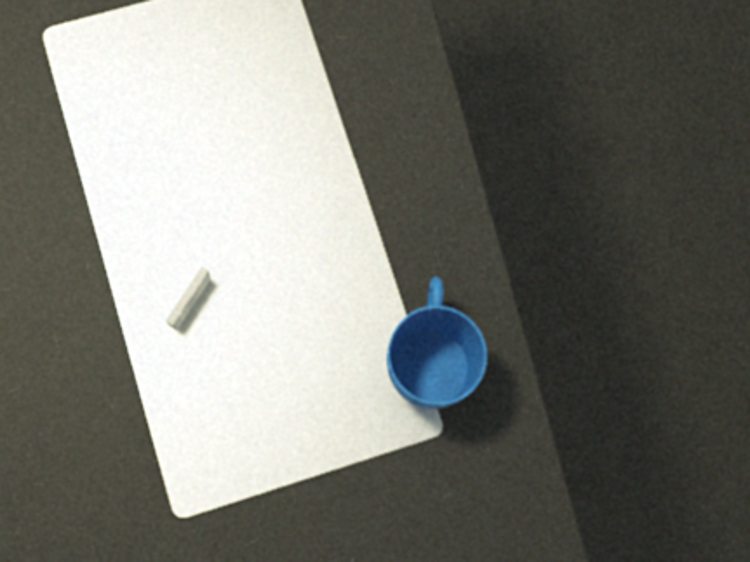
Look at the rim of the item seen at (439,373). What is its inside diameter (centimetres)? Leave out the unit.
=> 8
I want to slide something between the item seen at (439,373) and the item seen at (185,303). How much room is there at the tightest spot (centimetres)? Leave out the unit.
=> 18
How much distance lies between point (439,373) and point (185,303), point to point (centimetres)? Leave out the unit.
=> 24
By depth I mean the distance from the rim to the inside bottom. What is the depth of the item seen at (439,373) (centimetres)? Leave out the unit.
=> 7
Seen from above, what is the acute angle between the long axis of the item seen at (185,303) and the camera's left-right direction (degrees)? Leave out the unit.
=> 59
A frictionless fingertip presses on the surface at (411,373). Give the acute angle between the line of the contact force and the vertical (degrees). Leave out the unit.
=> 0
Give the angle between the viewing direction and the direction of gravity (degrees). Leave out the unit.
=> 14
